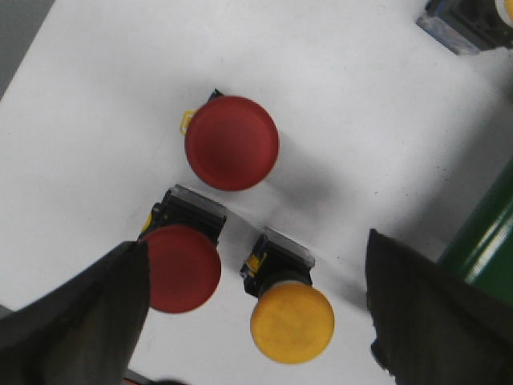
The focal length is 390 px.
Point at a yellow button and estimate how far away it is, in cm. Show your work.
Pixel: (292, 318)
Edge pixels: (251, 322), (333, 322)
Apparent span = 333 - 251 = 82 px
Real span ~ 3.7 cm
Distance from the camera = focal length * real span / apparent span = 390 * 3.7 / 82 = 17.6 cm
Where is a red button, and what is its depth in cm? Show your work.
Pixel: (232, 142)
Edge pixels: (232, 96), (232, 190)
Apparent span = 190 - 96 = 94 px
Real span ~ 3.8 cm
Distance from the camera = focal length * real span / apparent span = 390 * 3.8 / 94 = 15.8 cm
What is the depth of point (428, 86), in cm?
23.8
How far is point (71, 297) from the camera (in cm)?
7.9
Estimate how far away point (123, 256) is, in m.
0.100
